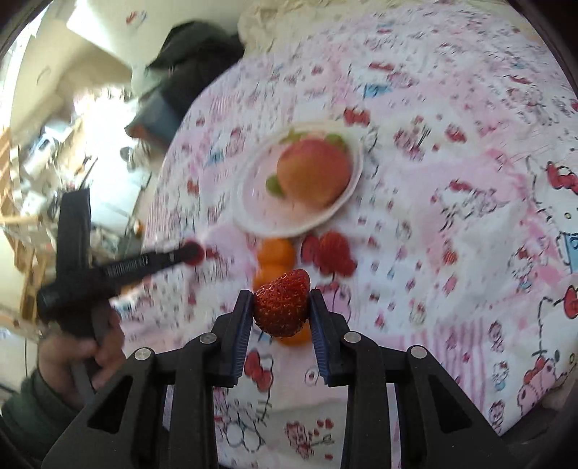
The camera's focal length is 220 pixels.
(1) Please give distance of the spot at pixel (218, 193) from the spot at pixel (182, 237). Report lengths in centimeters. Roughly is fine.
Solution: 10 centimeters
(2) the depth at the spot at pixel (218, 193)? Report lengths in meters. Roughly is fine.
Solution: 0.38 meters
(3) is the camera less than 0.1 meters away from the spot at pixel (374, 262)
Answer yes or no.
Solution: no
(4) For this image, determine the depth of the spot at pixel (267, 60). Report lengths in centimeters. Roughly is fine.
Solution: 61 centimeters
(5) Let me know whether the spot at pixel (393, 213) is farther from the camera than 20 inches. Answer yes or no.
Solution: no
